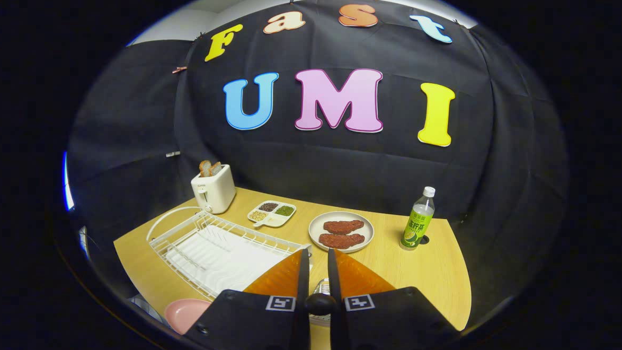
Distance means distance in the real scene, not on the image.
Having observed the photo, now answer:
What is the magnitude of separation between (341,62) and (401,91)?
26.8 centimetres

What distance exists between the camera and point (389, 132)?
1.935ft

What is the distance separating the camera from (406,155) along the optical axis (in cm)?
59.8

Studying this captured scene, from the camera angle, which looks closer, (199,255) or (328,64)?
(199,255)

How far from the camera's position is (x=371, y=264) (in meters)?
0.36

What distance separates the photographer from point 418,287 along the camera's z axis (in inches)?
10.03

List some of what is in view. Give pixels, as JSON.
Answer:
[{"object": "pink plate", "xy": [184, 314]}]

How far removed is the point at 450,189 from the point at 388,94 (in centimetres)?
53.4

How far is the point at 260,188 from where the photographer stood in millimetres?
842

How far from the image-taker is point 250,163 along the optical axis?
80.7cm

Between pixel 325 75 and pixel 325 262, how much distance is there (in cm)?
73.3

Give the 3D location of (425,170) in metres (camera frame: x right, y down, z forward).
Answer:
(0.462, -0.025, 0.592)

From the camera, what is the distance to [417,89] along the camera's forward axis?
19.55 inches

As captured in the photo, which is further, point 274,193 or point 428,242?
point 274,193

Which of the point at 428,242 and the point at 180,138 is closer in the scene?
the point at 428,242

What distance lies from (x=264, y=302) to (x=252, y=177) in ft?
2.70

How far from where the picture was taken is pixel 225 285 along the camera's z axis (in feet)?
0.95

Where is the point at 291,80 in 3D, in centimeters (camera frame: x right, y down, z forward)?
(-8.8, -45.1, 61.9)
